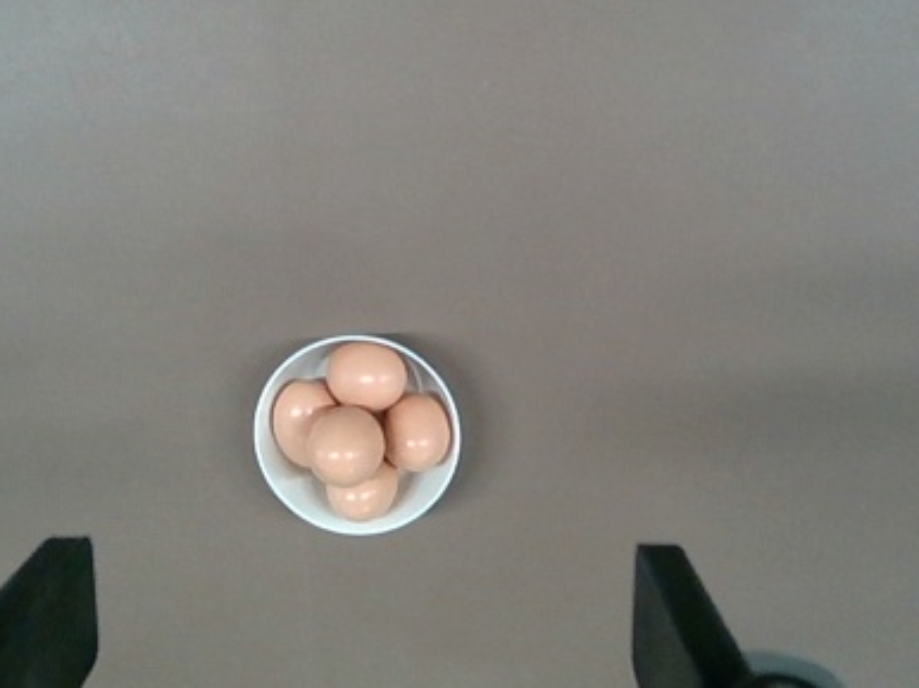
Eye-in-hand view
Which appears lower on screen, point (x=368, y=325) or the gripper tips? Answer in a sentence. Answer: The gripper tips are lower in the frame.
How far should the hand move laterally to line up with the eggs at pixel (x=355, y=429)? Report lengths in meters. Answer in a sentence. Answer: The left-right offset of the eggs at pixel (x=355, y=429) with respect to the end effector is 0.027 m to the left.
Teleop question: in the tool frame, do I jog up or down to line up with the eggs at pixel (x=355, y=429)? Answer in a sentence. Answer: To aim directly at the eggs at pixel (x=355, y=429), the end effector must shift, in its own frame, down.
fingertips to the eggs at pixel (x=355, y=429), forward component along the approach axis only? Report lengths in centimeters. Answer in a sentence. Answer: Along the gripper's pointing direction, the eggs at pixel (x=355, y=429) lies ahead of the fingertips by 32.9 cm.
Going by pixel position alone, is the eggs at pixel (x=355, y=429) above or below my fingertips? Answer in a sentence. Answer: The eggs at pixel (x=355, y=429) appears above the fingertips in the photo.
